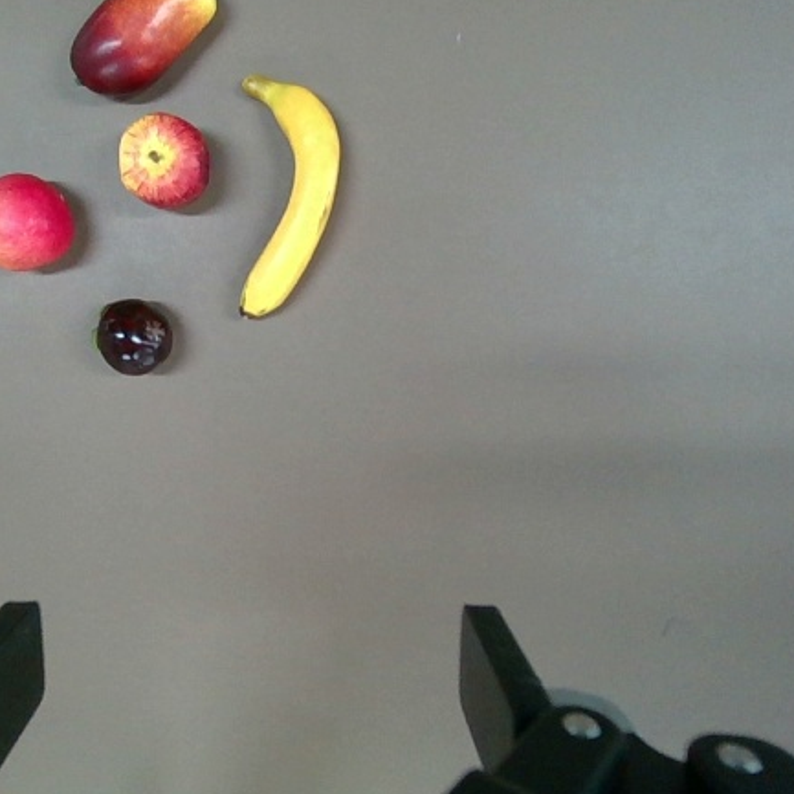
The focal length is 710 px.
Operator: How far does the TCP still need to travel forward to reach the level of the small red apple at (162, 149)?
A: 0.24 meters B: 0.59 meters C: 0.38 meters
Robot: C
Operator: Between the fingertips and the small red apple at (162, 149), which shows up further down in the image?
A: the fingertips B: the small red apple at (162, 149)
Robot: A
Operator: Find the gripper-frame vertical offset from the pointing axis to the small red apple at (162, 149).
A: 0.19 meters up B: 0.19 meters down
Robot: A
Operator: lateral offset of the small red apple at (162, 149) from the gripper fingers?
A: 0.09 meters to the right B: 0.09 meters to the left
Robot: B
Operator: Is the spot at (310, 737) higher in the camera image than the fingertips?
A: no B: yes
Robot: A
